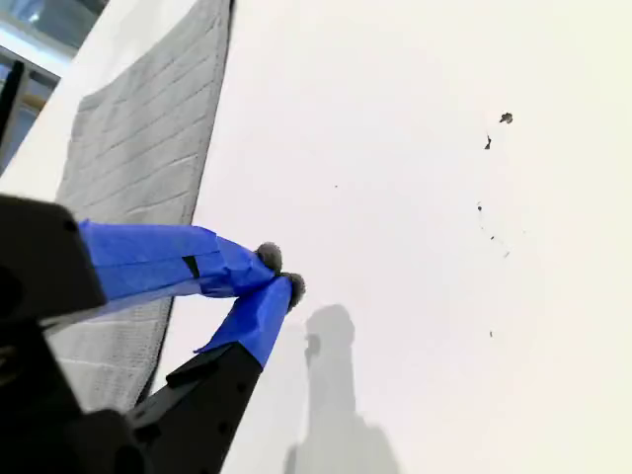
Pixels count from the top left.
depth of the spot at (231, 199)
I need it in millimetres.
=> 228 millimetres
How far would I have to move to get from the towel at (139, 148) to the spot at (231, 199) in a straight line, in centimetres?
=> 16.4 centimetres
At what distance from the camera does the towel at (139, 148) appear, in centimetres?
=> 35.1 centimetres
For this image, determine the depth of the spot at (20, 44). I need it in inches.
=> 83.3 inches
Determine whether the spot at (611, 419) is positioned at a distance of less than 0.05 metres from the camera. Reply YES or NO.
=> NO
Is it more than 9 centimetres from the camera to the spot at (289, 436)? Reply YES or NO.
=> YES
